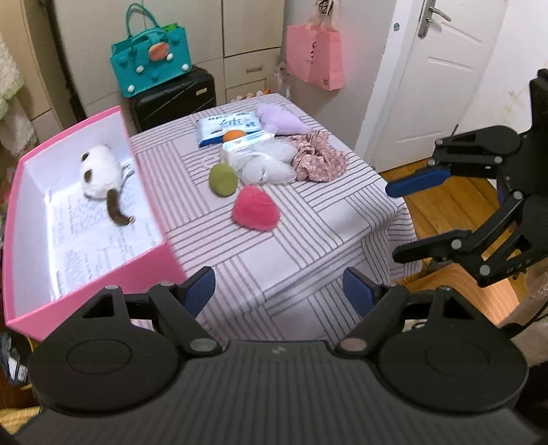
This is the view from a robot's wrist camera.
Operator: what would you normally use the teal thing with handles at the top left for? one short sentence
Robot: it's a bag, used for carrying things around.
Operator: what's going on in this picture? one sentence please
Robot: a black robot gripper is over a striped surface with some soft-looking colourful items on it, a pink-edged box on the left and another black robot arm on the right.
Operator: Distance from the green ball at (223, 178) to the lilac plush at (279, 119)?
Robot: ~167 millimetres
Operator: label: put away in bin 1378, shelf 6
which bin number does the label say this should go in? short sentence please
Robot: it should go in bin 1378.
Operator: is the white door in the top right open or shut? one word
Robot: open
